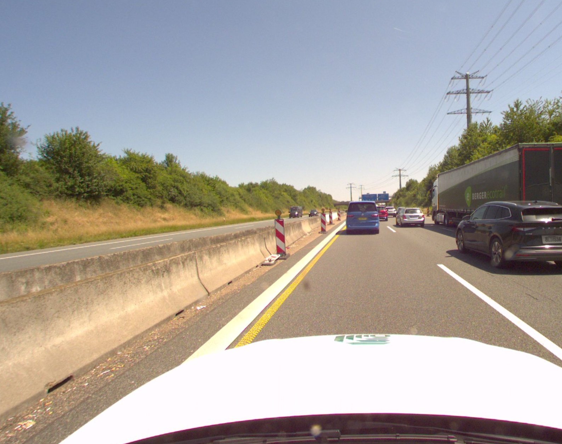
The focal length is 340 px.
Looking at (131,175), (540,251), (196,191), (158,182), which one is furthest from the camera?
(196,191)

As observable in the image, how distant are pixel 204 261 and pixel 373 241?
942 centimetres

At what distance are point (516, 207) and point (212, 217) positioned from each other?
180ft

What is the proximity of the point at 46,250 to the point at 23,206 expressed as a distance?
7958 mm

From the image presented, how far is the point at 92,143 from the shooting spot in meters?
42.8

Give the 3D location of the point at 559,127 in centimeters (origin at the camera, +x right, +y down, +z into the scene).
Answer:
(3057, -1021, 3176)

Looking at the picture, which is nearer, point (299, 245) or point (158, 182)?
point (299, 245)

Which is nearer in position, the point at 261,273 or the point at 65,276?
the point at 65,276

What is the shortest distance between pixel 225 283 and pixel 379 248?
675cm

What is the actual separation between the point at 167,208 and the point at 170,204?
3444mm

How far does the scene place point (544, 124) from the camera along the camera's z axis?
3602cm

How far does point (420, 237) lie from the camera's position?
15653 mm

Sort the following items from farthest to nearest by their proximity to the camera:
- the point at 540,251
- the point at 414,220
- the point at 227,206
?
1. the point at 227,206
2. the point at 414,220
3. the point at 540,251

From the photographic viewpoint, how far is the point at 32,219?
30.3 metres

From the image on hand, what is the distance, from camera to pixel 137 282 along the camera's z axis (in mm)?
4947

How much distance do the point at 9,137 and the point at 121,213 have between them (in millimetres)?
12265

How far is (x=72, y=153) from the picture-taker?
3848cm

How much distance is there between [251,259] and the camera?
9294mm

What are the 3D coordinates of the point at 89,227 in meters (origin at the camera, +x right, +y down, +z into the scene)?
(-16.44, 0.32, 35.68)

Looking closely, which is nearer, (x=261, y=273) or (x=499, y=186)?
(x=261, y=273)

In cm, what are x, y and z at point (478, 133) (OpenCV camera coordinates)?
(3420, -1499, 5305)

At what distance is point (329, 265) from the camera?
29.4 feet

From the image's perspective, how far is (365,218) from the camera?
1834 cm
